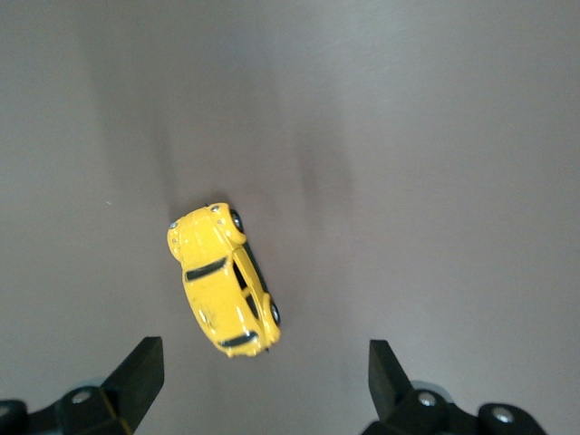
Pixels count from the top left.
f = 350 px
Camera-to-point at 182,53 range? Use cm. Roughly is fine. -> It's roughly 23 cm from the lens.
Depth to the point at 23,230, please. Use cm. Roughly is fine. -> Maybe 26 cm.
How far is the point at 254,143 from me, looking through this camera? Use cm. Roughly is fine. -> The camera is 24 cm from the point at 254,143.
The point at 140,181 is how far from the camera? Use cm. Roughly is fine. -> About 25 cm from the camera.
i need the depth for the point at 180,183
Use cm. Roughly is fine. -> I'd estimate 25 cm.
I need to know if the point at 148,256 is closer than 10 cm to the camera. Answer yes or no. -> no
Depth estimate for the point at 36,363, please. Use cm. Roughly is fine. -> Around 28 cm.
